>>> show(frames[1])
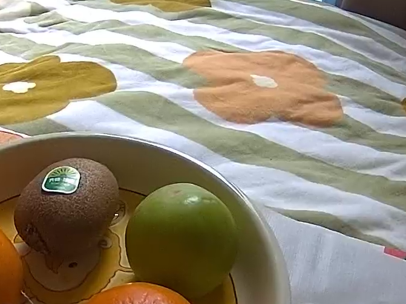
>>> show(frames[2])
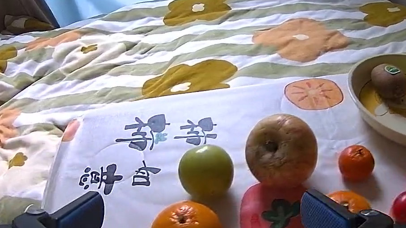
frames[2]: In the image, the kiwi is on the right.
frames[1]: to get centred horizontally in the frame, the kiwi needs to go right.
